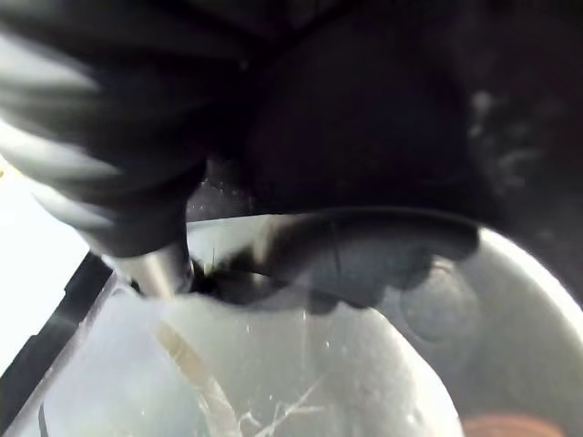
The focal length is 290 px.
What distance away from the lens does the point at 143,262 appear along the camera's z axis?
0.279 ft

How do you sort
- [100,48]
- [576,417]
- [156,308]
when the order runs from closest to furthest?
1. [100,48]
2. [576,417]
3. [156,308]

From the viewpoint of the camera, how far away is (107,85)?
0.06m

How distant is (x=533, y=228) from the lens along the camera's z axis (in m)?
0.09

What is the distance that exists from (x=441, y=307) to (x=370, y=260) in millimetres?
27

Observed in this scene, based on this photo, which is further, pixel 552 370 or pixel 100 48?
pixel 552 370

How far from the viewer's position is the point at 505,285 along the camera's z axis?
8.8 centimetres

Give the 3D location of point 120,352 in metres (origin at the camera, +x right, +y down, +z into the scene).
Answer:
(-0.063, 0.048, 0.115)

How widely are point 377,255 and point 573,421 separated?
0.223 feet

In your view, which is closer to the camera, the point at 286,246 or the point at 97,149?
the point at 97,149

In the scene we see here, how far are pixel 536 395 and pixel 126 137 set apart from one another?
0.13m

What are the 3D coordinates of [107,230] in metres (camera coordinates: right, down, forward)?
(-0.041, 0.000, 0.070)

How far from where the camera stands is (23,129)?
6.0 centimetres

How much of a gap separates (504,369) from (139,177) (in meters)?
0.12

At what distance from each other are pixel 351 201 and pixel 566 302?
7.3cm

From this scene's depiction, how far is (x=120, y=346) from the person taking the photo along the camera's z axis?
116mm

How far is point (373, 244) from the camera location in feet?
0.36

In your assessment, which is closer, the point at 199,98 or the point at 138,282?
the point at 199,98

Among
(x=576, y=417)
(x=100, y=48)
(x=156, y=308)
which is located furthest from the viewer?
(x=156, y=308)

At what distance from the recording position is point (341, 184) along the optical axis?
0.361 feet

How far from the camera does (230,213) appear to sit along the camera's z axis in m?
0.11

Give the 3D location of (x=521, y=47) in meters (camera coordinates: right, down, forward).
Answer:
(0.064, -0.048, 0.074)

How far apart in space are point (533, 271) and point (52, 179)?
0.13 metres
